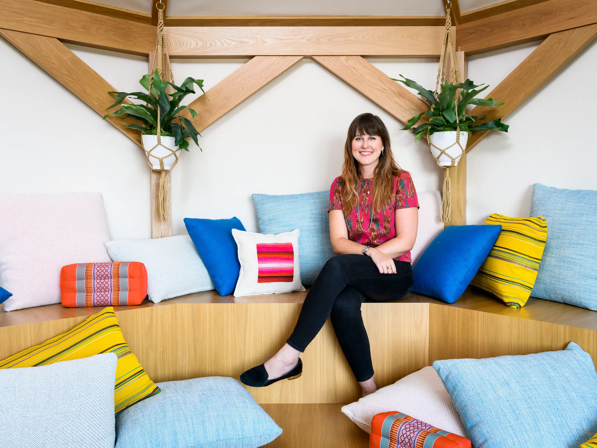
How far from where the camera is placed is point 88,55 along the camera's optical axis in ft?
8.93

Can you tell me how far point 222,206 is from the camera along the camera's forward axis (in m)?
3.02

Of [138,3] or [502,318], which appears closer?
[502,318]

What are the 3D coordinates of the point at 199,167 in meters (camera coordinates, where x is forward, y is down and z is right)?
(3.00, -0.38, -0.66)

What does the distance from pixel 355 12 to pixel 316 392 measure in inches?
89.1

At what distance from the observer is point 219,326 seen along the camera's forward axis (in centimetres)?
219

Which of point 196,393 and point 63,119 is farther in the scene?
point 63,119

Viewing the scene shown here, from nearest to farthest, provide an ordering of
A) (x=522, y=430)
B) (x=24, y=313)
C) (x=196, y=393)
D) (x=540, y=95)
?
1. (x=522, y=430)
2. (x=196, y=393)
3. (x=24, y=313)
4. (x=540, y=95)

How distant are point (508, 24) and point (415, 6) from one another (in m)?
0.57

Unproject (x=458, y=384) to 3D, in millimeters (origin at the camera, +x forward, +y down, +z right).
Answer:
(1539, 559, 559)

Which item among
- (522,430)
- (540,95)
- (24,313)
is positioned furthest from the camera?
(540,95)

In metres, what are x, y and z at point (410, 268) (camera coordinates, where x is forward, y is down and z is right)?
(2.21, 0.22, 0.56)

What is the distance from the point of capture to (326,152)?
3.00m

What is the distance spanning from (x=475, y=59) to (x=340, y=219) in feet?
4.84

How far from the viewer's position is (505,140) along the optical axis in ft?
8.92

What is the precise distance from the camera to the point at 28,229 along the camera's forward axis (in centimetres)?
225

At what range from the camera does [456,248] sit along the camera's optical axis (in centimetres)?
225

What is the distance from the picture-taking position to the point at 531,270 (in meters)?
2.11

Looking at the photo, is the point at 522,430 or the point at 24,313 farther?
the point at 24,313

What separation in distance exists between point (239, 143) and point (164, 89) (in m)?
0.67

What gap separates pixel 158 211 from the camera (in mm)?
2810

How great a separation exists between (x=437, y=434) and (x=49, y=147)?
2474 mm

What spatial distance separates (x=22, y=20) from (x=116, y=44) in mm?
478
